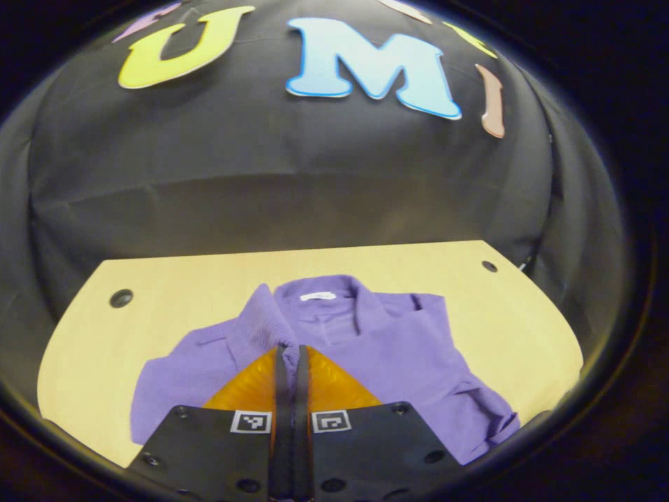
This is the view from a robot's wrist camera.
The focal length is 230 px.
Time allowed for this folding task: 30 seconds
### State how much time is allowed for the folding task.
30 seconds

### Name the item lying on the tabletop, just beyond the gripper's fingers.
a purple collared garment

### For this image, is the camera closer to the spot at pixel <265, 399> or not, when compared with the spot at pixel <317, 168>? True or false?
true

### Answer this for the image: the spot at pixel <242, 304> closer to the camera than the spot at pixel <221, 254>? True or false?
true

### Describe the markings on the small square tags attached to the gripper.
They have black-and-white blocky patterns, like printed fiducial markers.

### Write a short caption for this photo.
Gripper over a purple garment on a table

